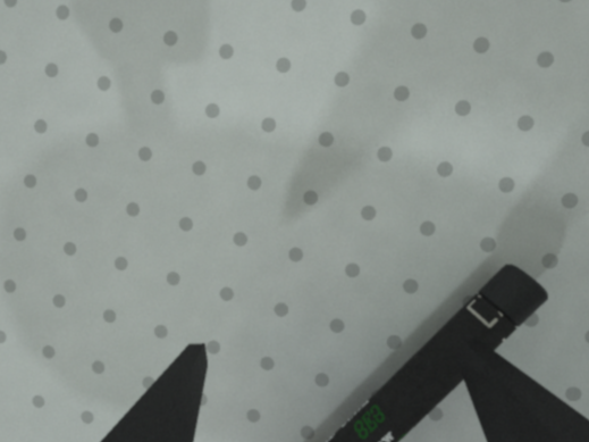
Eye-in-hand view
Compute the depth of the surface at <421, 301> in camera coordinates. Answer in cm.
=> 13.4 cm
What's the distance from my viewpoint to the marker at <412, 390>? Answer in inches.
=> 4.8 in
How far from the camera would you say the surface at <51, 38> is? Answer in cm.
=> 14.6 cm
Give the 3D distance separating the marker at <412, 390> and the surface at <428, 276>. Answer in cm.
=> 3.7 cm
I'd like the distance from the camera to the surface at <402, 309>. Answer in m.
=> 0.135 m
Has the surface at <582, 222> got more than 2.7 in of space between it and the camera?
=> Yes
